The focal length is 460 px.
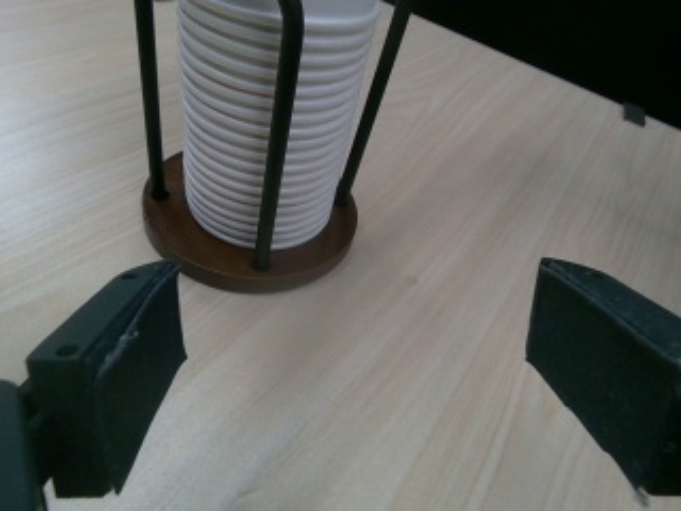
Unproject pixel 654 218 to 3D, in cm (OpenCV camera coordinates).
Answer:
(22.2, -2.6, 34.0)

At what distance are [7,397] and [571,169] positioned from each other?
38.6 cm

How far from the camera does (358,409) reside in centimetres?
17.8

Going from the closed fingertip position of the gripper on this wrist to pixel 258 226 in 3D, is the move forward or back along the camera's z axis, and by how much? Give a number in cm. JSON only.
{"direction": "forward", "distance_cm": 7.1}

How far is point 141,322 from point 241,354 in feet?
0.363

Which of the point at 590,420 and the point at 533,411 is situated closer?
the point at 590,420

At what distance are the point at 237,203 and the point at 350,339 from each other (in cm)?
7.5

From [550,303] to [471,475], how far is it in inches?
4.23

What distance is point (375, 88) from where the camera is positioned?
19.8cm

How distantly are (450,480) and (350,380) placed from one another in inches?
1.99

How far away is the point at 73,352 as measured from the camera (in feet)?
0.206

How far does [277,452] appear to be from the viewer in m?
0.159

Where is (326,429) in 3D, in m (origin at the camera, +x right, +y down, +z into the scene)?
(-0.005, 0.064, 0.169)

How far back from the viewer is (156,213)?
0.209 meters

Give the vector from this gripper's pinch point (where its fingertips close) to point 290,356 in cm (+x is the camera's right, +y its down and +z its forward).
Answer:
(-2.3, 3.3, 7.3)

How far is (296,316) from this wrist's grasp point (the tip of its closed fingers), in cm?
9.2

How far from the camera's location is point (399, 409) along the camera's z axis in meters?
0.182

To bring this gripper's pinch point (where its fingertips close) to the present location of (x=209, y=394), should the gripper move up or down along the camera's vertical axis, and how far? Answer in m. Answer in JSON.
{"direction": "down", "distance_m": 0.044}

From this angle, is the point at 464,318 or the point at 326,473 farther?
the point at 464,318

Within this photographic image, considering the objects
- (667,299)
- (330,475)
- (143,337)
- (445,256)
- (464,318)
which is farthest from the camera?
(667,299)

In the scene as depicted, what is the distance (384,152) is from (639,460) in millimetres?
267

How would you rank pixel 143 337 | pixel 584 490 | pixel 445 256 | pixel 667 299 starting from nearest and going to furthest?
pixel 143 337
pixel 584 490
pixel 445 256
pixel 667 299

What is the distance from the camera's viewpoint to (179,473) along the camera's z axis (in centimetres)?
14.6

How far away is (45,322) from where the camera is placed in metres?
0.169

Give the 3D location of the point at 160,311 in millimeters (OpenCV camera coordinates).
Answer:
(-33, 10, 83)

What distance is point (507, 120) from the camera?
40.2 cm
